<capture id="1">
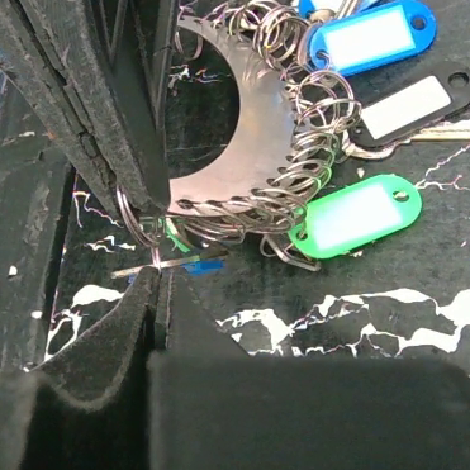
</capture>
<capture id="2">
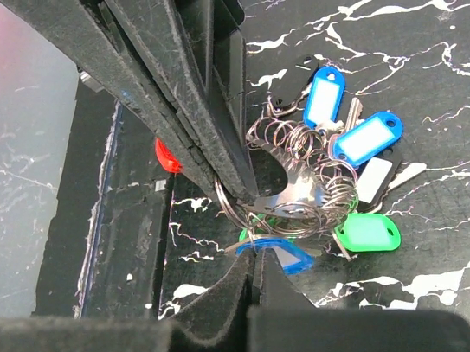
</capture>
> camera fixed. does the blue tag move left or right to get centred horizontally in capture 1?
left
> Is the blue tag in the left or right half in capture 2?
right
